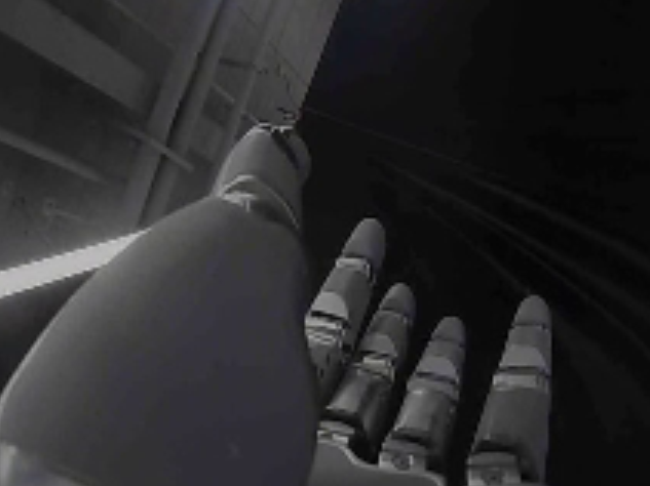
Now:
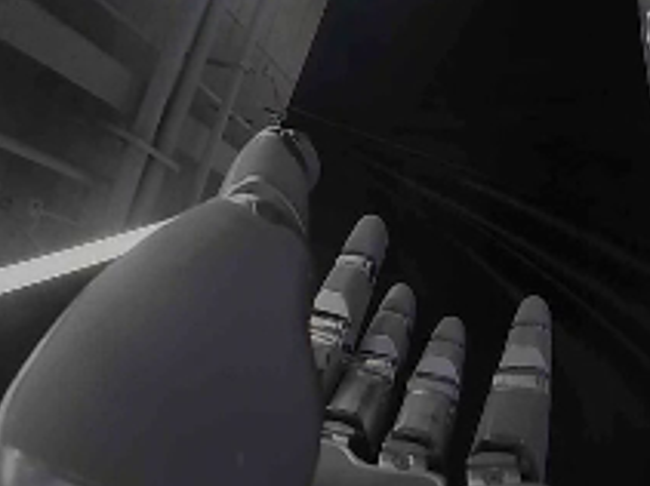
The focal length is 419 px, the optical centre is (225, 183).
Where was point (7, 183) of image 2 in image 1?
[21, 182]
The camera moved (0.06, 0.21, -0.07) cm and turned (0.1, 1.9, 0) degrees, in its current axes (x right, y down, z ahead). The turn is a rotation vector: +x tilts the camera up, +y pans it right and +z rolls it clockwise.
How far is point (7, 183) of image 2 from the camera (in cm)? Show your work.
Match in image 1: (21, 182)
Lens distortion: too large to triangulate
Depth by eye ~ 241.1 cm
